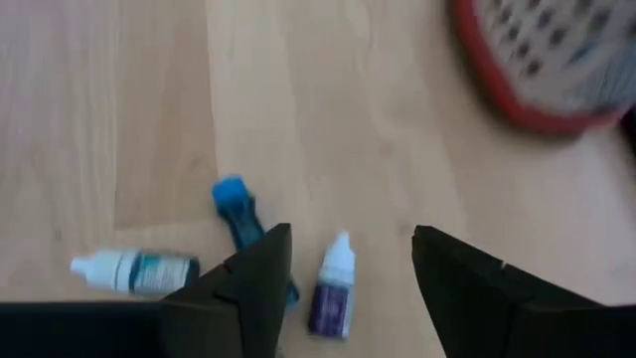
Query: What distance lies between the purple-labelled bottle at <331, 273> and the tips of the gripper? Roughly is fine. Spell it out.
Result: Forty-two millimetres.
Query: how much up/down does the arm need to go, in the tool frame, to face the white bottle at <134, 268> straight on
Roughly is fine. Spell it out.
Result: Nineteen millimetres down.
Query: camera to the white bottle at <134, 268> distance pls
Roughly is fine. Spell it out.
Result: One hundred twenty-three millimetres.
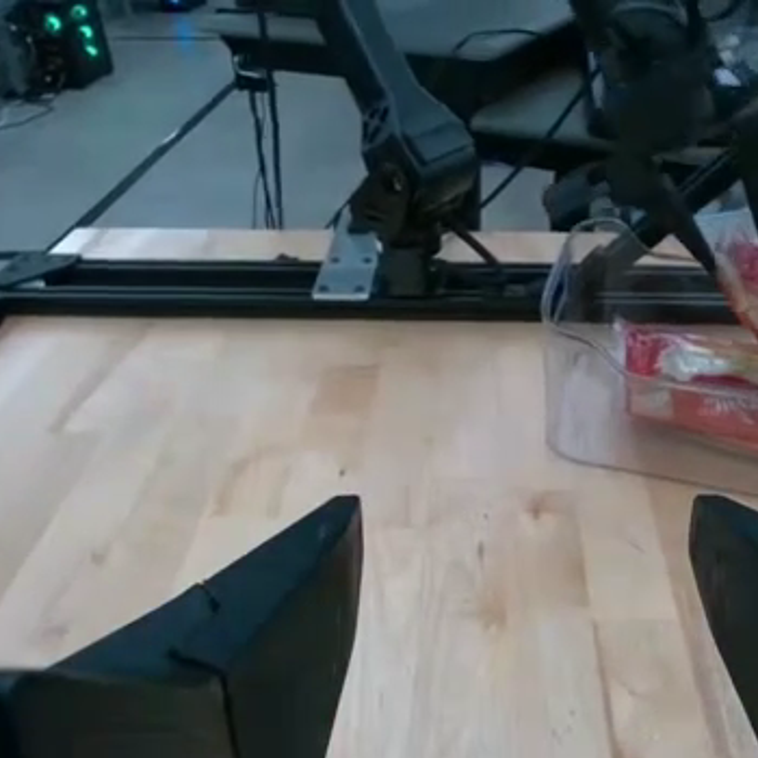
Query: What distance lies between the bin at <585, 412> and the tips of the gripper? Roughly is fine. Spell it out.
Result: Three hundred forty-nine millimetres.
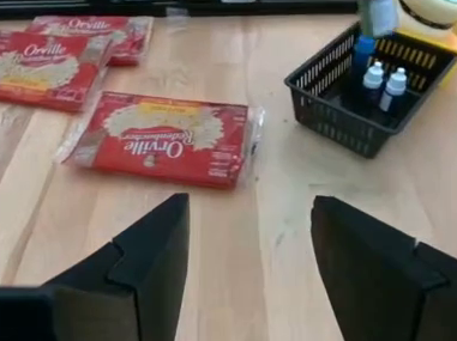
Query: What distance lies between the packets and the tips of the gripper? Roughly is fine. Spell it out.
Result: Two hundred fifty-nine millimetres.
